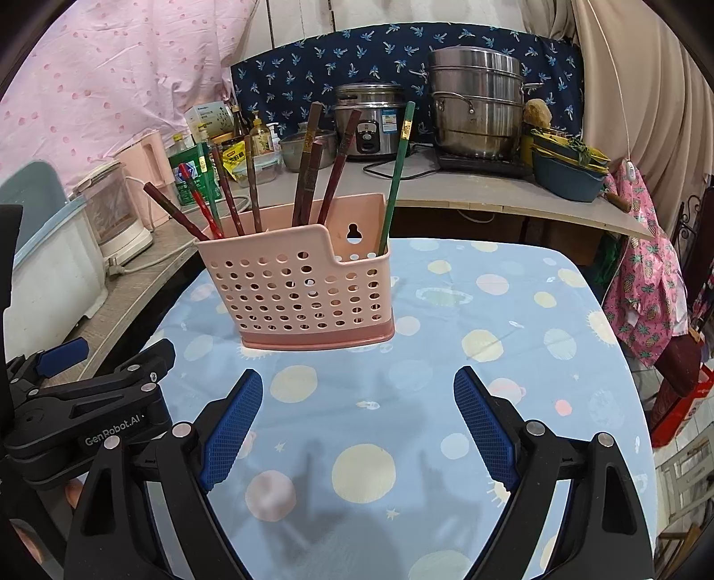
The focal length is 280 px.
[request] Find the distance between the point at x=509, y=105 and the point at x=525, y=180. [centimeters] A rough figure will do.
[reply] around 22 cm
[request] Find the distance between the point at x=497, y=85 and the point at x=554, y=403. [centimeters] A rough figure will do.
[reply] around 70 cm
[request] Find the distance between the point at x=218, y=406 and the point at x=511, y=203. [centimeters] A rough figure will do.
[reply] around 61 cm
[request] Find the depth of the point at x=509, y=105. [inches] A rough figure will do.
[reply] around 20 in
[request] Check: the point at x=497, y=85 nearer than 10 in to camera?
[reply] no
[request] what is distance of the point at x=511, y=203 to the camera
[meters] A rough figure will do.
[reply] around 0.50 m
